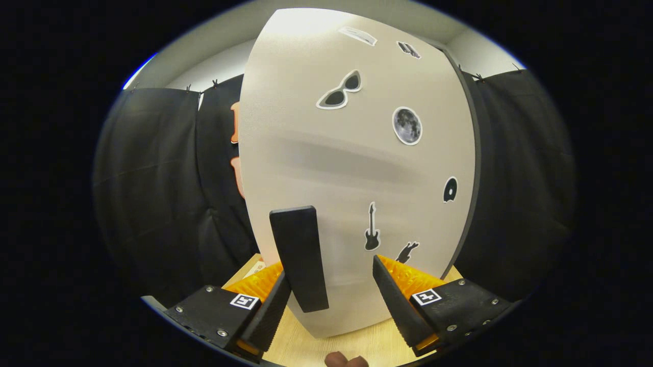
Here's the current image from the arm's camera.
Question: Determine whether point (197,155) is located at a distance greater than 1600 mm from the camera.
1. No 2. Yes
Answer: 1. No

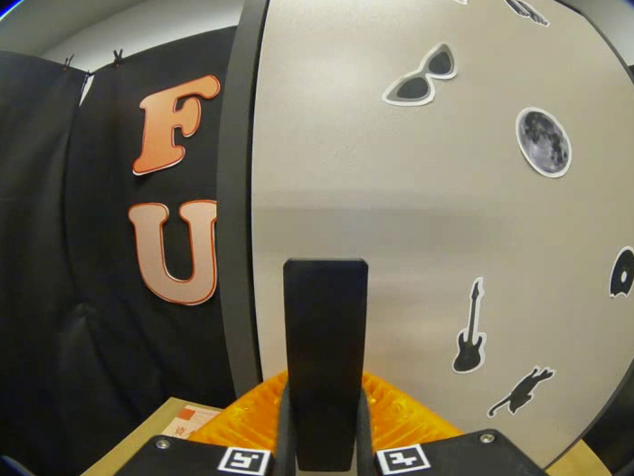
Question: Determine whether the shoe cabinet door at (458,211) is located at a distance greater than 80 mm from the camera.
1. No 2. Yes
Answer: 2. Yes

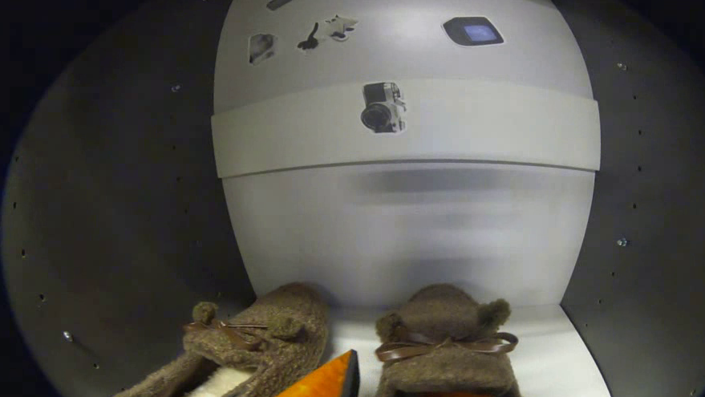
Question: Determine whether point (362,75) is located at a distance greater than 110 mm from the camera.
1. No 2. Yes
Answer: 2. Yes

